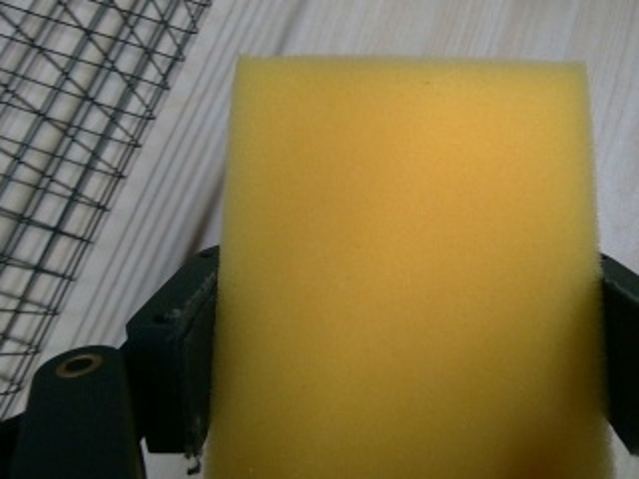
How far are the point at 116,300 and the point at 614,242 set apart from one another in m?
0.186

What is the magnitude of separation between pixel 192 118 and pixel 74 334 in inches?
3.53

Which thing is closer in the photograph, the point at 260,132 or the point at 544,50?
the point at 260,132

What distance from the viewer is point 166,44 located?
0.592 ft

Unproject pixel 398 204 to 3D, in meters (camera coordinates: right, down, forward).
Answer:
(0.014, -0.006, 0.077)

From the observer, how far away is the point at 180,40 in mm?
181

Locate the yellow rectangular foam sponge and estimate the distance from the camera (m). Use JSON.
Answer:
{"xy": [404, 270], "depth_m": 0.075}

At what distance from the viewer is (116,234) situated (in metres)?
0.165

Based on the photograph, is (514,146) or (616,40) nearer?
(514,146)

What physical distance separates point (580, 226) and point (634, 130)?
0.422 ft

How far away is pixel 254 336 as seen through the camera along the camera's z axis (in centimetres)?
7.6

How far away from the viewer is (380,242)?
76 millimetres

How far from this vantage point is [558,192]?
7.6cm

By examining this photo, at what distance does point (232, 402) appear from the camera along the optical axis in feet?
0.248

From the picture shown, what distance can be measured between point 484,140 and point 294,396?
0.186 feet

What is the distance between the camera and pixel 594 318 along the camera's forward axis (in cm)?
7.3

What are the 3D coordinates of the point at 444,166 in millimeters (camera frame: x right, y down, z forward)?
(23, -13, 77)
